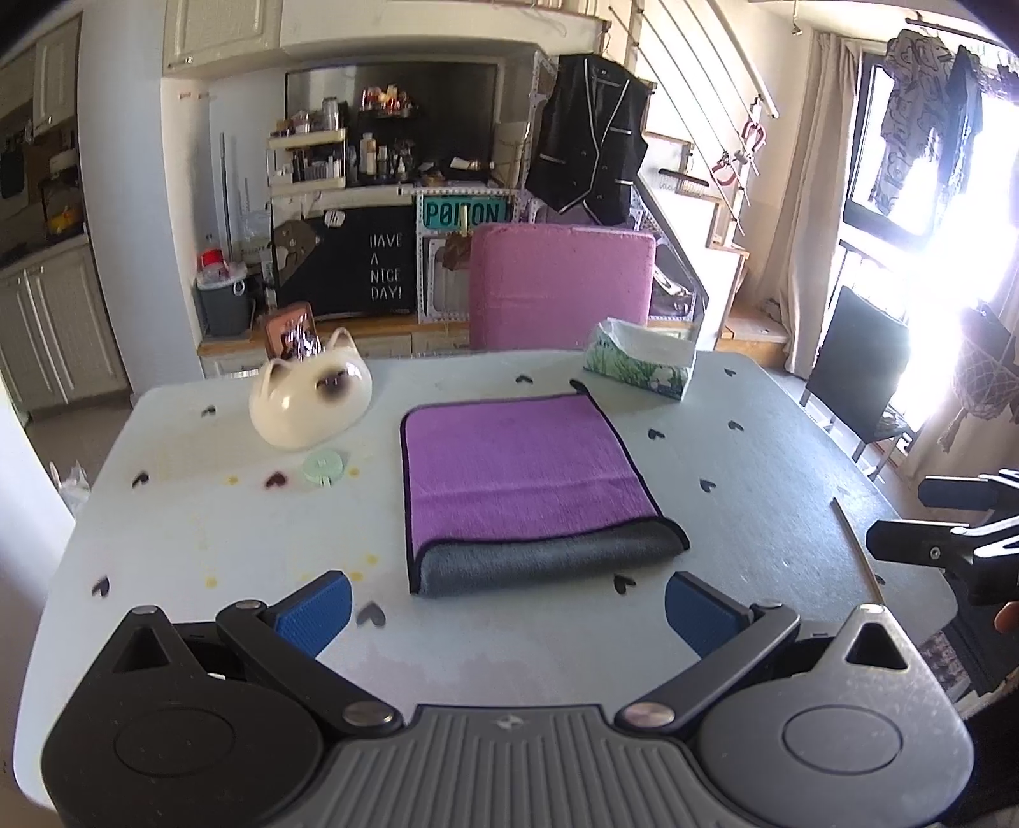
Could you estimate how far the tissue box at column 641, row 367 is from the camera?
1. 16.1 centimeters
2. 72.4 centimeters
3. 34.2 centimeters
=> 2
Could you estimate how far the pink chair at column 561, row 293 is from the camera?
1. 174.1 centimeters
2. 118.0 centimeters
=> 1
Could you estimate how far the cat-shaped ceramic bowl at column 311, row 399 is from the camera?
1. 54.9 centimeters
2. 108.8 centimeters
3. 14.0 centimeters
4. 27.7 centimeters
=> 1
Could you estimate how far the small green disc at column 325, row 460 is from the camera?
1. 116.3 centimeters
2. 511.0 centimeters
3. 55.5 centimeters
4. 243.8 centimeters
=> 3
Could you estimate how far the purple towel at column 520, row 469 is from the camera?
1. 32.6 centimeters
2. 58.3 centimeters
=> 2
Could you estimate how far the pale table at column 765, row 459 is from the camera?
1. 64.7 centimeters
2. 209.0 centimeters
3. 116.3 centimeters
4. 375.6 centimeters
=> 1
